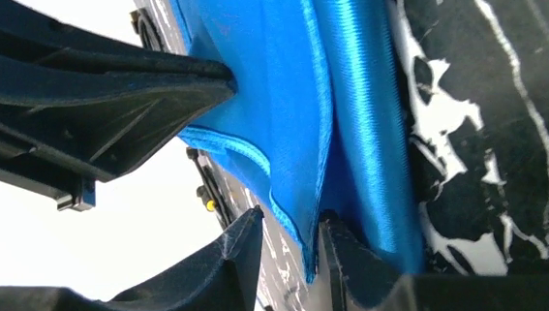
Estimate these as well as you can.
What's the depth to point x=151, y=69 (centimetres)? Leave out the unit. 20.9
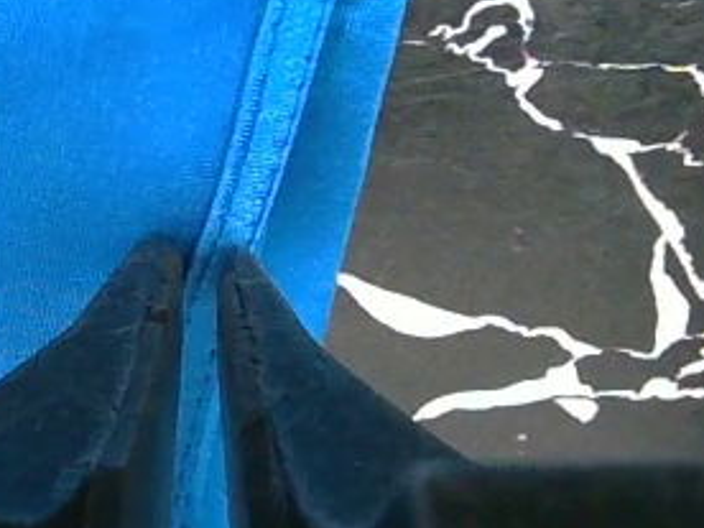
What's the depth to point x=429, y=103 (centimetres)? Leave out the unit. 15.8
